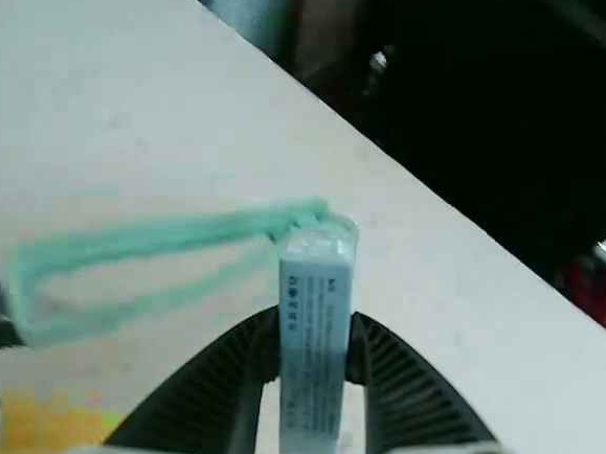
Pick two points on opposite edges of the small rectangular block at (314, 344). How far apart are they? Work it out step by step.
Actual span ≈ 1.8 cm
Edge pixels: (279, 342), (346, 346)
Span in the image = sqrt((346 - 279)^2 + (346 - 342)^2) = 67 px
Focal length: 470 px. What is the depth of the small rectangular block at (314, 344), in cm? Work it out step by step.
Distance from the camera = focal length * actual span / span in the image = 470 * 1.8 / 67 = 12.6 cm
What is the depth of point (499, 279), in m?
0.49
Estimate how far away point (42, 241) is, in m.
0.36
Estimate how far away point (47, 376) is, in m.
0.31
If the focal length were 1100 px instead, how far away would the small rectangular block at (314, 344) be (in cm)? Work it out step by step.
Distance from the camera = focal length * actual span / span in the image = 1100 * 1.8 / 67 = 29.6 cm
